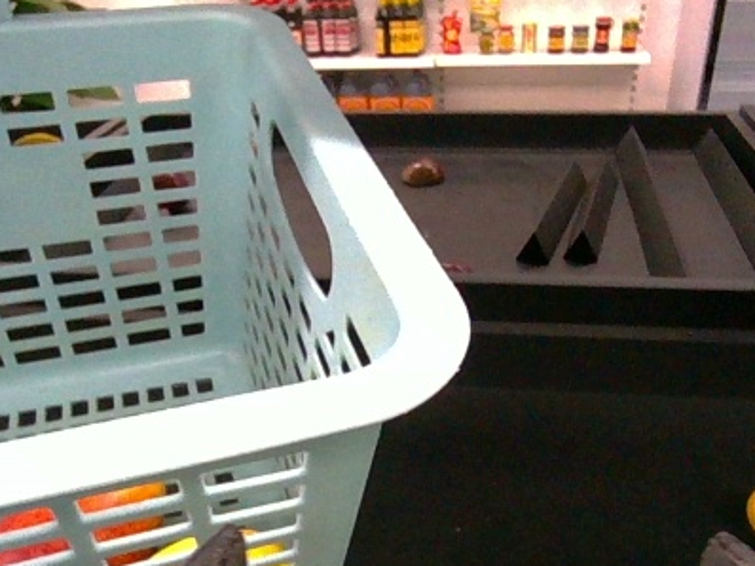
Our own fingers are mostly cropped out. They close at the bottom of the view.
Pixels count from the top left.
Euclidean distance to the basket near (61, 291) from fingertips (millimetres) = 366
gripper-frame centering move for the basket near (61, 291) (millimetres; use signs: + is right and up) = [-195, -87]
